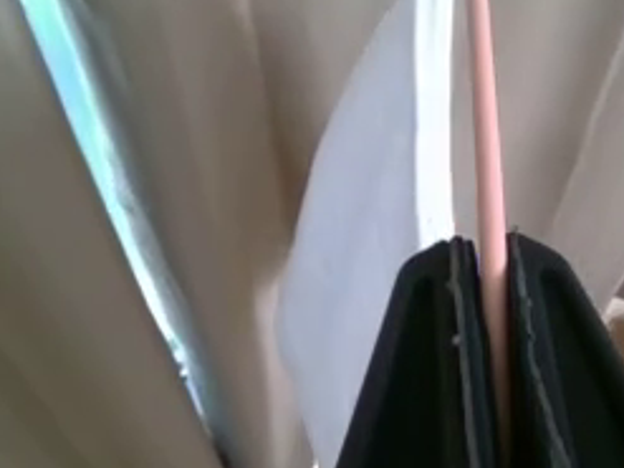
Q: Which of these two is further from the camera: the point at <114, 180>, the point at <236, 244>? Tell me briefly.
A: The more distant is the point at <236, 244>.
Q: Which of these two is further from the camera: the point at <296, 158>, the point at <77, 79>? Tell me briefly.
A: The more distant is the point at <296, 158>.
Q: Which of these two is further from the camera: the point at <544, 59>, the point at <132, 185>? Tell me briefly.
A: The more distant is the point at <544, 59>.
